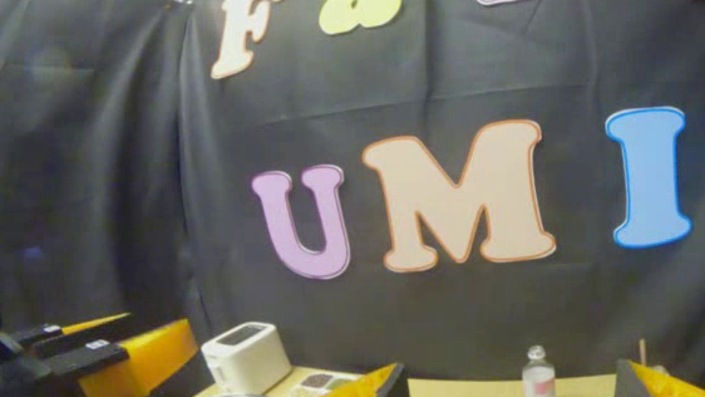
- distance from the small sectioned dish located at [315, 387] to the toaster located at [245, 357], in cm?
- ~19.3 cm
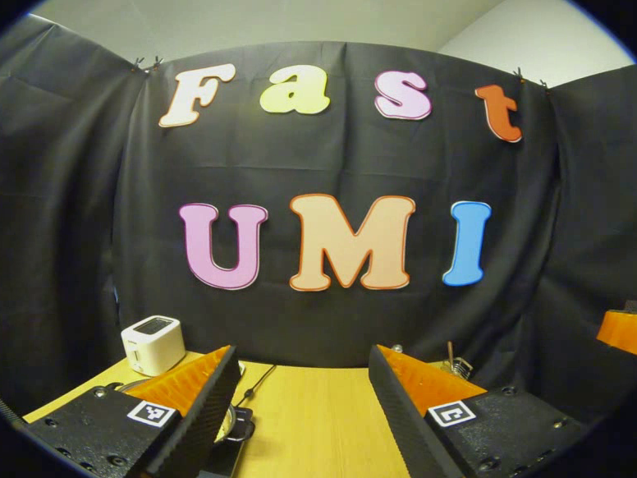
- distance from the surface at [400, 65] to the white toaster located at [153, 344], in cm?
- ~125.9 cm
